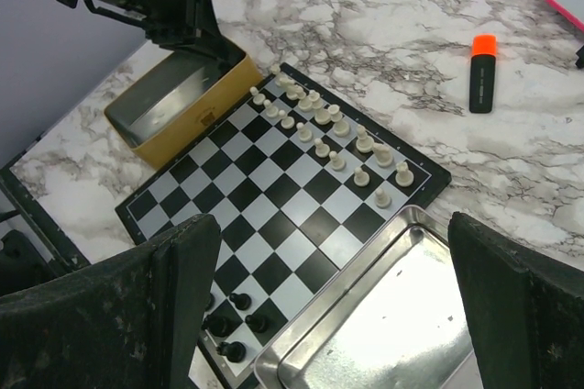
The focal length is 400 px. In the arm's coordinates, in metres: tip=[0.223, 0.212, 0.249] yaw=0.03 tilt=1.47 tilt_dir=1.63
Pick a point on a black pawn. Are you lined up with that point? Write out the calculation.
Black pawn: pixel (242, 301)
Spot straight below the gripper: (407, 341)
Offset right in the picture ≈ -0.148 m
Offset up in the picture ≈ 0.038 m
Picture right, in the arm's axes = (cos(yaw), sin(yaw)) = (cos(0.03), sin(0.03)) = (1.000, 0.030)
Picture up, in the arm's axes = (-sin(yaw), cos(yaw)) = (-0.030, 1.000)
Move = offset right * picture right + offset up * picture up = -0.148 * (1.000, 0.030) + 0.038 * (-0.030, 1.000) = (-0.149, 0.034) m
Target = tip + move = (0.223, 0.212) + (-0.149, 0.034) = (0.074, 0.246) m
Distance to move = sqrt((-0.149)^2 + 0.034^2) = 0.153 m
Lined up (within 0.02 m)? 0.153 >= 0.02, so no
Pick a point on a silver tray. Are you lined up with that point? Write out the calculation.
Silver tray: pixel (377, 336)
Spot straight below the gripper: (407, 341)
Offset right in the picture ≈ -0.025 m
Offset up in the picture ≈ 0.005 m
Picture right, in the arm's axes = (cos(yaw), sin(yaw)) = (cos(0.03), sin(0.03)) = (1.000, 0.030)
Picture up, in the arm's axes = (-sin(yaw), cos(yaw)) = (-0.030, 1.000)
Move = offset right * picture right + offset up * picture up = -0.025 * (1.000, 0.030) + 0.005 * (-0.030, 1.000) = (-0.025, 0.004) m
Target = tip + move = (0.223, 0.212) + (-0.025, 0.004) = (0.198, 0.216) m
Distance to move = sqrt((-0.025)^2 + 0.004^2) = 0.025 m
Lined up (within 0.02 m)? 0.025 >= 0.02, so no
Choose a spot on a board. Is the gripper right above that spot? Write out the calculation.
Board: pixel (299, 218)
Spot straight below the gripper: (407, 341)
Offset right in the picture ≈ -0.098 m
Offset up in the picture ≈ 0.118 m
Picture right, in the arm's axes = (cos(yaw), sin(yaw)) = (cos(0.03), sin(0.03)) = (1.000, 0.030)
Picture up, in the arm's axes = (-sin(yaw), cos(yaw)) = (-0.030, 1.000)
Move = offset right * picture right + offset up * picture up = -0.098 * (1.000, 0.030) + 0.118 * (-0.030, 1.000) = (-0.102, 0.115) m
Target = tip + move = (0.223, 0.212) + (-0.102, 0.115) = (0.121, 0.327) m
Distance to move = sqrt((-0.102)^2 + 0.115^2) = 0.154 m
Lined up (within 0.02 m)? 0.154 >= 0.02, so no
